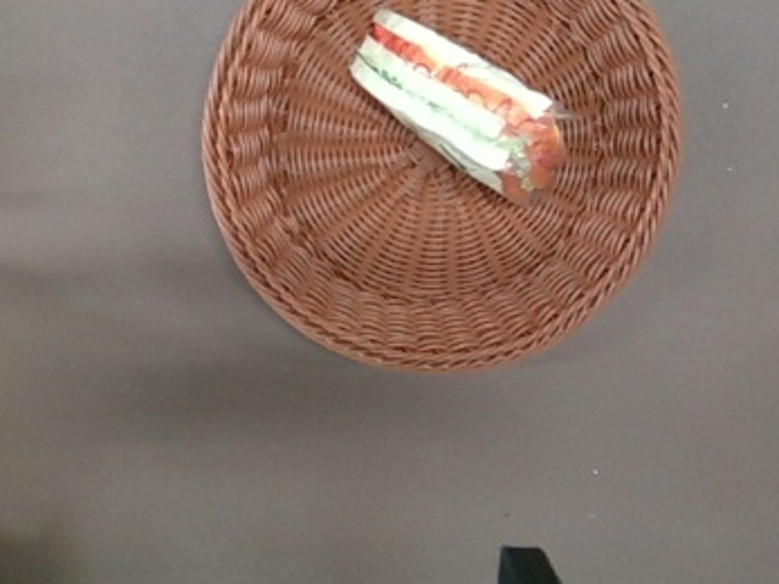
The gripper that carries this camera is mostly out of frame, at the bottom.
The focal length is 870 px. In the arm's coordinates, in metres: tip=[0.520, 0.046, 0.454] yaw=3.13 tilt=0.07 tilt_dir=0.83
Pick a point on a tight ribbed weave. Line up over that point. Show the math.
Tight ribbed weave: at (331, 214)
Spot straight below the gripper: (323, 216)
Gap right in the picture ≈ 0.005 m
Gap up in the picture ≈ 0.002 m
Picture right, in the arm's axes = (cos(yaw), sin(yaw)) = (cos(3.13), sin(3.13)) = (-1.000, 0.012)
Picture up, in the arm's axes = (-sin(yaw), cos(yaw)) = (-0.012, -1.000)
Move = gap right * picture right + gap up * picture up = 0.005 * (-1.000, 0.012) + 0.002 * (-0.012, -1.000) = (-0.005, -0.002) m
New position = tip + move = (0.520, 0.046) + (-0.005, -0.002) = (0.515, 0.044) m
Length of the move = sqrt((-0.005)^2 + (-0.002)^2) = 0.005 m
Lined up to begin with (within 0.02 m)? 0.005 < 0.02, so yes
